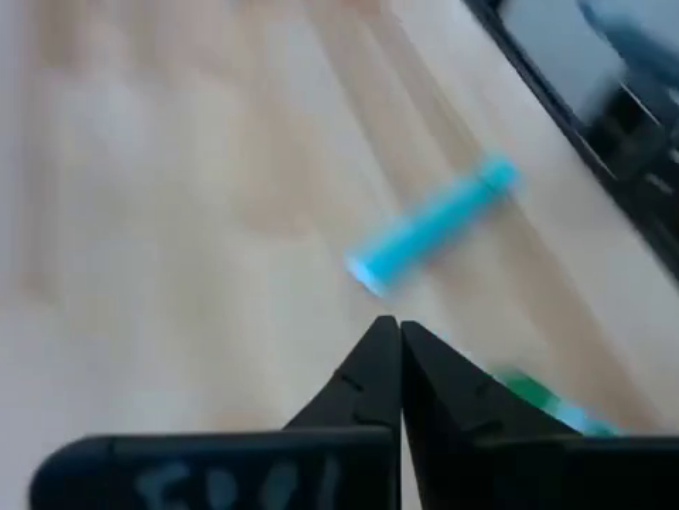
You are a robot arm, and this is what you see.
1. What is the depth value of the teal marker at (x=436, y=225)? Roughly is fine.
24 cm.
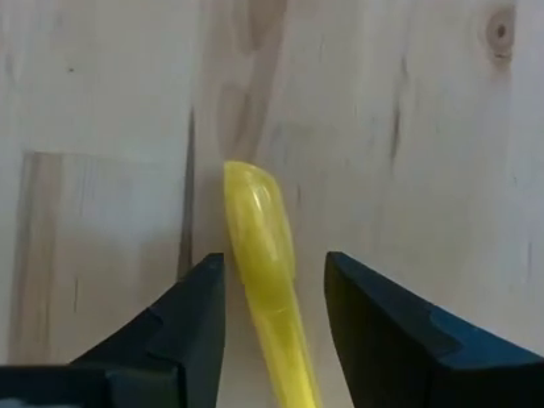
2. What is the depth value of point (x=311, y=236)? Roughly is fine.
12 cm.
